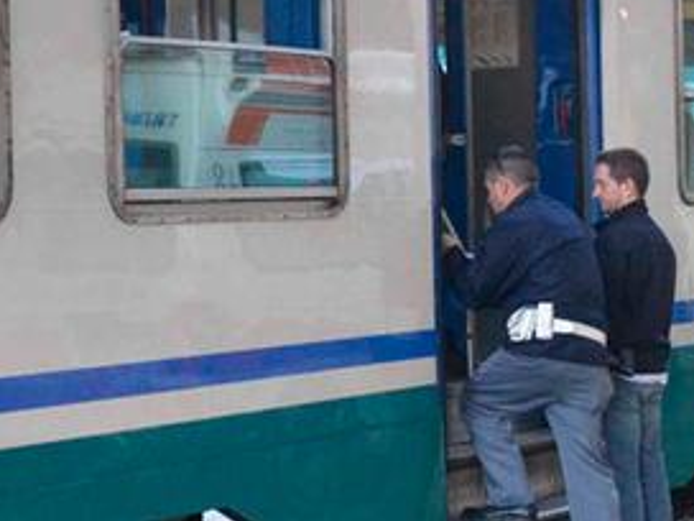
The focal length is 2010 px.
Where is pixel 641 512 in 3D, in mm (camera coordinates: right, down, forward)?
(1062, 906, 7297)

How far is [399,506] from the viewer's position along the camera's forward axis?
21.8ft

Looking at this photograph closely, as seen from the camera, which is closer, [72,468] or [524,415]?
[72,468]

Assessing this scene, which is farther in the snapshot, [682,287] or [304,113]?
[682,287]

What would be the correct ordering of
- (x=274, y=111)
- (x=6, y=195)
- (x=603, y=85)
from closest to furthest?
1. (x=6, y=195)
2. (x=274, y=111)
3. (x=603, y=85)

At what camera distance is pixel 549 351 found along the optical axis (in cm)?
684

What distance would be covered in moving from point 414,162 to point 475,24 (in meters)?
1.59

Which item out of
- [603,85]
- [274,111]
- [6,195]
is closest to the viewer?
[6,195]

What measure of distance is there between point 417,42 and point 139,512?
6.48ft

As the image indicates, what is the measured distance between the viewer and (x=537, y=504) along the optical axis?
737 centimetres

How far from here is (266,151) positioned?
616 centimetres

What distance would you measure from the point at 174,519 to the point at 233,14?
151cm

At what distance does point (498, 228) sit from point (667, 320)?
831 mm

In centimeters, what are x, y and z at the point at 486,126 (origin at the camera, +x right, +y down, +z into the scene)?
(57, -55, 821)

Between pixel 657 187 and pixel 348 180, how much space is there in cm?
202

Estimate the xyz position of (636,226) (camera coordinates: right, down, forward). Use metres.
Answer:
(1.03, -0.12, 7.20)

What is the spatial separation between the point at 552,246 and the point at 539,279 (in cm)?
12

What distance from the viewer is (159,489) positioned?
18.8ft

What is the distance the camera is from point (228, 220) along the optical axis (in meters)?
5.96

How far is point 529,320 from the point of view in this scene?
22.5 ft

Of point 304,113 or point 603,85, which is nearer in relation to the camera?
point 304,113

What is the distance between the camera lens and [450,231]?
7125mm

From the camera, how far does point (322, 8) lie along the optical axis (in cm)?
638
